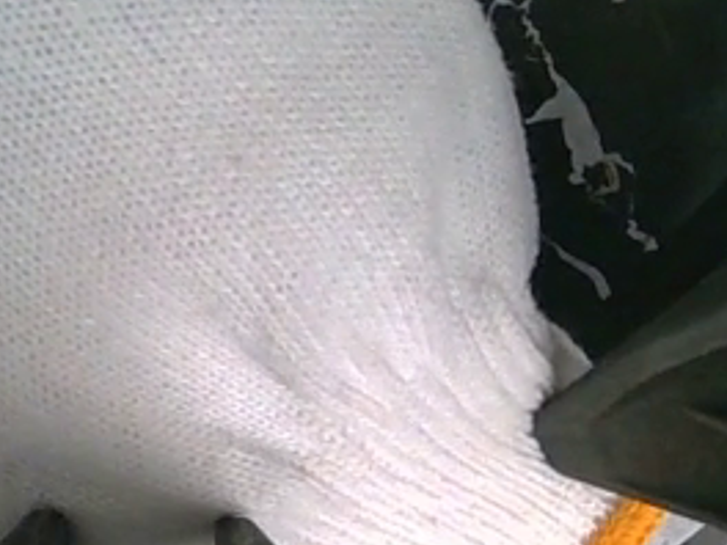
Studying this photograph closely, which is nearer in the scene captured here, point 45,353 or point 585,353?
point 45,353

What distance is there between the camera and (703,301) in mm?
127

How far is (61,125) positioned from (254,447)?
0.049 metres

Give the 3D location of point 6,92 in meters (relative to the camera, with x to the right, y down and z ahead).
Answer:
(-0.040, -0.021, 0.121)

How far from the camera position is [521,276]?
165 mm

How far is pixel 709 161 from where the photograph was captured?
0.192 meters

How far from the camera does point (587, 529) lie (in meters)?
0.179

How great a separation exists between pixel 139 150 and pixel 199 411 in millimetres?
34

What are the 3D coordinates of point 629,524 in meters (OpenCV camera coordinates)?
(0.043, 0.041, 0.184)

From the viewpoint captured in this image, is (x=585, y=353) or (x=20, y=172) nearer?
(x=20, y=172)

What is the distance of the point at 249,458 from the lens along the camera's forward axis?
0.143 m

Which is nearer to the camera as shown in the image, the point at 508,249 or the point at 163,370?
the point at 163,370

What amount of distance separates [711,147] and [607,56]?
2.7 centimetres

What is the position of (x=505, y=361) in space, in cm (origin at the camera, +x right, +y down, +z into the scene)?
(2.0, 1.3, 16.2)

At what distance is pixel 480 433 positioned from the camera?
16.2cm

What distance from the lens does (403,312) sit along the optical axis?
0.148 metres

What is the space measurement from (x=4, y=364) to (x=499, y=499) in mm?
79

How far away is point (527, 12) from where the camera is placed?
167mm

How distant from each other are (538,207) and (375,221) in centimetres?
4.2

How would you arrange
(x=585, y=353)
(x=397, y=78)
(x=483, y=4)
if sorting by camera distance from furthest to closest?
(x=585, y=353) → (x=483, y=4) → (x=397, y=78)

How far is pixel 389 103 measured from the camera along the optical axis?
0.142m

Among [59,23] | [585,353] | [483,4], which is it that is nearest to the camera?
[59,23]

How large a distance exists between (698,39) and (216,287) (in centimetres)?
9.2
